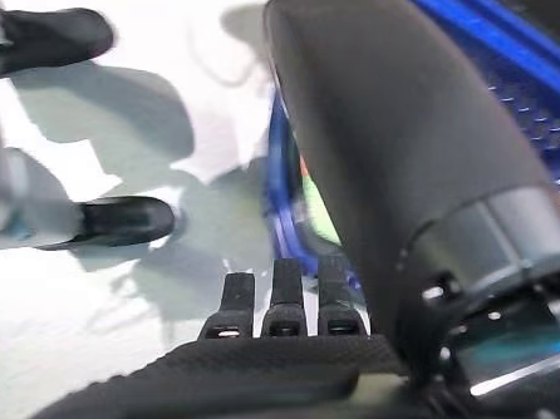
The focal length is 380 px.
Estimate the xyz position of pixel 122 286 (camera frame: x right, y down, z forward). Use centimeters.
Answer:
(-22.4, 11.2, 57.5)

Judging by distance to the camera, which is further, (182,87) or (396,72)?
(182,87)

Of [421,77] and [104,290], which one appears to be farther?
[104,290]

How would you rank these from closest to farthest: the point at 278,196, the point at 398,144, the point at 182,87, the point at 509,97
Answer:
the point at 398,144
the point at 278,196
the point at 509,97
the point at 182,87

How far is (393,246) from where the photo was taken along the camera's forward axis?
5.8cm

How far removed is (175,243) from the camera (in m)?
0.597

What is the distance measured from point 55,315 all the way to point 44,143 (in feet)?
0.782

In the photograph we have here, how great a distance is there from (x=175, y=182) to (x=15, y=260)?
231 mm

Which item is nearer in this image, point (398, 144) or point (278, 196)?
point (398, 144)

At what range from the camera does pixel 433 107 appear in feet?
0.208

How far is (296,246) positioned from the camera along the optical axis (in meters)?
0.291

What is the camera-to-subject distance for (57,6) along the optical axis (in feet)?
1.977

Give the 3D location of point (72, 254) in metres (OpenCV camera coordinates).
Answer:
(-0.287, 0.063, 0.567)

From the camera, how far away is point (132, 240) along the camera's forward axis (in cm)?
55.5

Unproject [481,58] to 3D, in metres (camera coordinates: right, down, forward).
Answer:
(0.218, -0.164, 0.401)

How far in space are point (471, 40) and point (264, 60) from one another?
0.359 meters

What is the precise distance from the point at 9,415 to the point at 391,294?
0.647m

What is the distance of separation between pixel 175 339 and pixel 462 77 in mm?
587

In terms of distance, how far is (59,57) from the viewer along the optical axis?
56.2 centimetres

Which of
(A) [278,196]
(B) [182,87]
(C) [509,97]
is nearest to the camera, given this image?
(A) [278,196]

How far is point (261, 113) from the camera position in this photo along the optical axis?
0.647m

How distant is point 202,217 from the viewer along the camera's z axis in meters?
0.609
